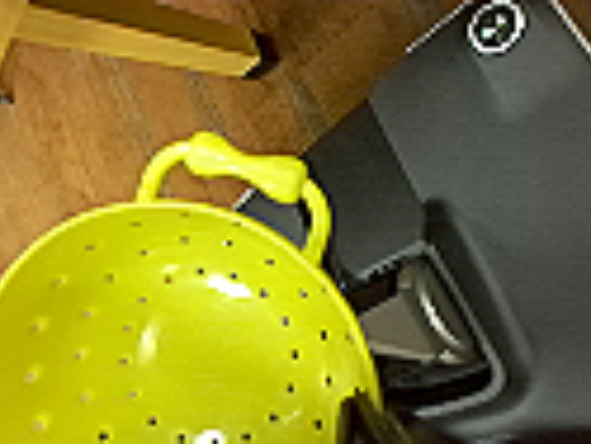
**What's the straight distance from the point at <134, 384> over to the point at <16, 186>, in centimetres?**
They're about 241.1 centimetres apart.

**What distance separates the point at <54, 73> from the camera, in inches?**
Roughly 68.9 inches from the viewpoint.

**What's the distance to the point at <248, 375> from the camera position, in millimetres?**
151 millimetres.

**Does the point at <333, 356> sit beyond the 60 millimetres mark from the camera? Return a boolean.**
True

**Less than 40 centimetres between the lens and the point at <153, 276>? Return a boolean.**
True

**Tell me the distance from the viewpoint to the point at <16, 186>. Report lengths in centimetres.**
The camera is 215.8 centimetres from the point at <16, 186>.

